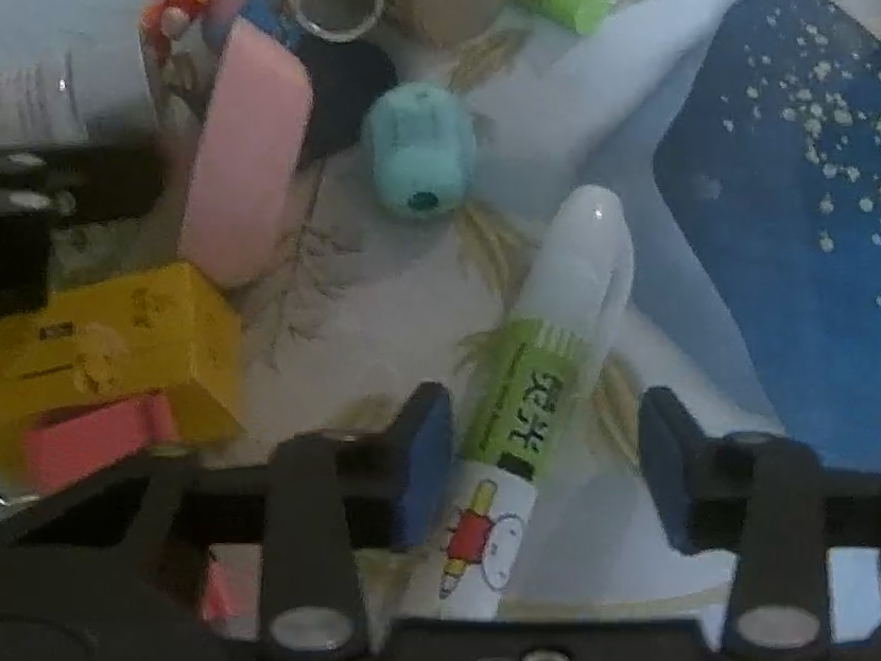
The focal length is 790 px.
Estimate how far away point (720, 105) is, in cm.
23.6
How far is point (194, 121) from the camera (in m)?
0.210
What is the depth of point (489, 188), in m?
0.216
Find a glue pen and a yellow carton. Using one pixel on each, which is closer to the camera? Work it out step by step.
Glue pen: pixel (563, 324), depth ≈ 17.4 cm
Yellow carton: pixel (138, 333), depth ≈ 15.2 cm
Compare the depths: 15.2 < 17.4
Answer: yellow carton
